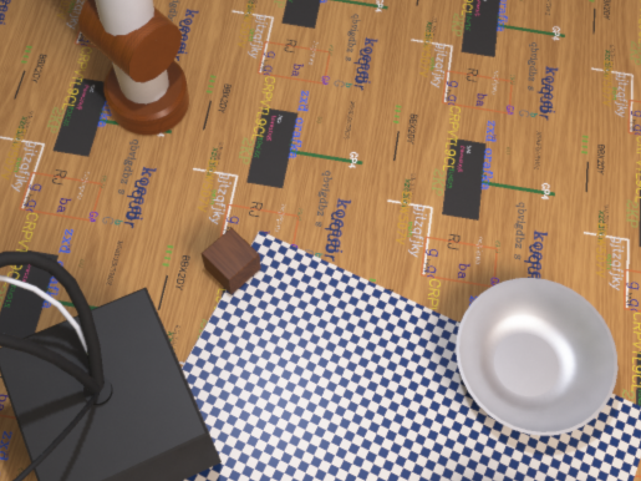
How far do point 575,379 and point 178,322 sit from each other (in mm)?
369

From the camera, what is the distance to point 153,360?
0.623 m

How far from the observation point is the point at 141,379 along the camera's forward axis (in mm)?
617

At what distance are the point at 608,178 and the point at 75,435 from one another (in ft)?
1.881

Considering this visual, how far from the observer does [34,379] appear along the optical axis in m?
0.614

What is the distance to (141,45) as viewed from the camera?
0.730 metres

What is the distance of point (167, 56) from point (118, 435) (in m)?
0.354

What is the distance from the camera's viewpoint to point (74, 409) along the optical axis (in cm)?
60.7

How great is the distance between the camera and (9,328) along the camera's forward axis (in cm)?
76.9

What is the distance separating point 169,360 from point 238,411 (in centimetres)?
14.1

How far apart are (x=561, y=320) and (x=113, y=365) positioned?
0.409 m

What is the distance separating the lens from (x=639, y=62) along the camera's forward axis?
91.5 cm

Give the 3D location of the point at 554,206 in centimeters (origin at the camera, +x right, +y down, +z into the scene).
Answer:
(23.6, -3.4, 84.1)

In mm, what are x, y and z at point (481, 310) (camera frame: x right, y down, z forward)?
(147, 64, 763)

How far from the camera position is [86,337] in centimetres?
58.8

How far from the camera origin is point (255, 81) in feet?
2.908

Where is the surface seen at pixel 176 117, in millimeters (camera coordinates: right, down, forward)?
(-145, -123, 847)
